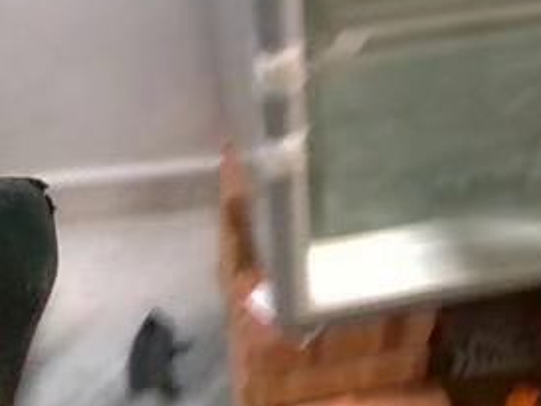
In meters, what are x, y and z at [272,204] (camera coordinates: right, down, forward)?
(0.002, 0.001, 0.680)

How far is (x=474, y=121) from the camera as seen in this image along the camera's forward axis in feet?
2.57

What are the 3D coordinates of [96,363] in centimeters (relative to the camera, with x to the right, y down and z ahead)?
(-22.3, 20.4, 104.5)

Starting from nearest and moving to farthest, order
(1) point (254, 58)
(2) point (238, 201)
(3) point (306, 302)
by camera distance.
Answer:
(1) point (254, 58) → (3) point (306, 302) → (2) point (238, 201)

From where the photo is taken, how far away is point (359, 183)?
31.83 inches

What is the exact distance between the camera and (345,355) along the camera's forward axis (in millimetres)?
870

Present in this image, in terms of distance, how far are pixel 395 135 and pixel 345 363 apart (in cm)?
26.1

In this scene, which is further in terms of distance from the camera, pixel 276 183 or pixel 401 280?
pixel 401 280

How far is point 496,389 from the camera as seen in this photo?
0.96m

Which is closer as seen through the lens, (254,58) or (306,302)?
(254,58)

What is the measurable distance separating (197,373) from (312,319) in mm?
280

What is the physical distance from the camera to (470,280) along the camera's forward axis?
809 millimetres

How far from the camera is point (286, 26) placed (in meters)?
0.56

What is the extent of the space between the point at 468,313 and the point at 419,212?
0.24m

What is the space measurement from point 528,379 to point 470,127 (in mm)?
348

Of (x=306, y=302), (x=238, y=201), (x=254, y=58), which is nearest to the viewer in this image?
(x=254, y=58)

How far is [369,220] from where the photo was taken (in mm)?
843

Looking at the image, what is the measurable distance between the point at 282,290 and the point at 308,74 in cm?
20.8

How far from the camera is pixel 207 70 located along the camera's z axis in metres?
1.09

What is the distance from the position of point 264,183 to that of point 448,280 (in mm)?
251

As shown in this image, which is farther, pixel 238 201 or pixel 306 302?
pixel 238 201

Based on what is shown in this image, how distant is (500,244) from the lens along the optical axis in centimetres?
83.6

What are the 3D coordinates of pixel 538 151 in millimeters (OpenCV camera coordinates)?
(272, -53, 826)
